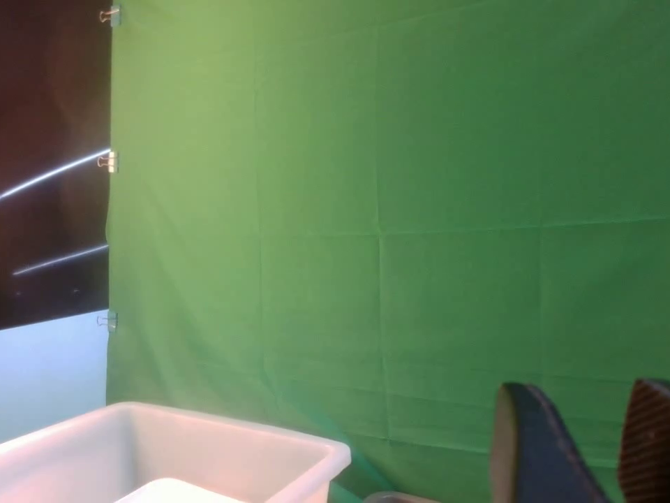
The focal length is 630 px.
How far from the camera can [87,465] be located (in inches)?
34.90

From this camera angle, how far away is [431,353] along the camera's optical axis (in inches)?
29.51

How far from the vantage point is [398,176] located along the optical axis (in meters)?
0.753

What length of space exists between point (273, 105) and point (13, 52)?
563mm

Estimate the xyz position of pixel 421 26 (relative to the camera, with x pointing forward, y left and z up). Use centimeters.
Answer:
(72.7, -9.9, 25.6)

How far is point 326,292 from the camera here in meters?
0.820

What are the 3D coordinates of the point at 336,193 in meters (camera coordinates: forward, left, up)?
(0.800, -0.002, 0.074)

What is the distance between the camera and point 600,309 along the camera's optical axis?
645mm

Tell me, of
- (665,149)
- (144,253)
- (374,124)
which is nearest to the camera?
(665,149)

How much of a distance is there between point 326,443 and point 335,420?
0.114 ft

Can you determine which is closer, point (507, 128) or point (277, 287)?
point (507, 128)

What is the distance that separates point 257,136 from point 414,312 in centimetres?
32.0

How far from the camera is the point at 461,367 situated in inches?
28.77

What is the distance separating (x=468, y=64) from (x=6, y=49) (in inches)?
32.52

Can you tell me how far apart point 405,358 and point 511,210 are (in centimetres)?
22.2

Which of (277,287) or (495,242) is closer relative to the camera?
(495,242)

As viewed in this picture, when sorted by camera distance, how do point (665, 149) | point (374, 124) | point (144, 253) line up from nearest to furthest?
1. point (665, 149)
2. point (374, 124)
3. point (144, 253)

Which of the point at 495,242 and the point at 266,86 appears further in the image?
the point at 266,86

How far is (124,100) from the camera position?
0.985 metres

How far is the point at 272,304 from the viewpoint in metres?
0.867

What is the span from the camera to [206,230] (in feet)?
3.013

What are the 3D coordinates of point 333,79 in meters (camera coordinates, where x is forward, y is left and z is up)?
(0.793, 0.002, 0.213)

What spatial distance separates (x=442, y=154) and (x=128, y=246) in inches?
20.88
